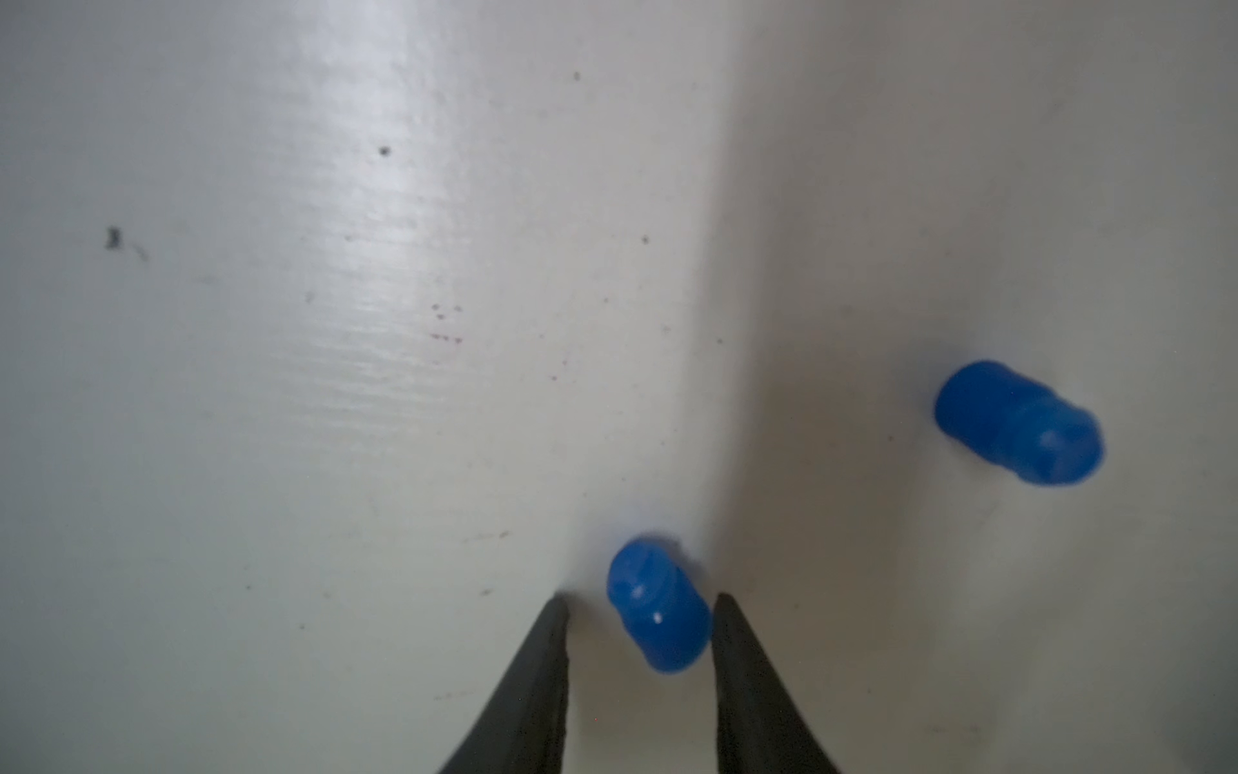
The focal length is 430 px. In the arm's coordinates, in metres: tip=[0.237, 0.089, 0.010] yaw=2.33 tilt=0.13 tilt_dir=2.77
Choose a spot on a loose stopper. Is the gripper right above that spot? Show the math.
Loose stopper: at (659, 610)
Going straight down, the gripper lands at: (629, 603)
Gap right in the picture: about 0.004 m
Gap up in the picture: about 0.018 m
Picture right, in the arm's axes = (cos(yaw), sin(yaw)) = (cos(2.33), sin(2.33)) = (-0.688, 0.725)
Picture up, in the arm's axes = (-sin(yaw), cos(yaw)) = (-0.725, -0.688)
Move = gap right * picture right + gap up * picture up = 0.004 * (-0.688, 0.725) + 0.018 * (-0.725, -0.688) = (-0.016, -0.009) m
Target = tip + move = (0.237, 0.089) + (-0.016, -0.009) = (0.221, 0.080) m
Distance to move = sqrt((-0.016)^2 + (-0.009)^2) = 0.018 m
Lined up (within 0.02 m)? 0.018 < 0.02, so yes
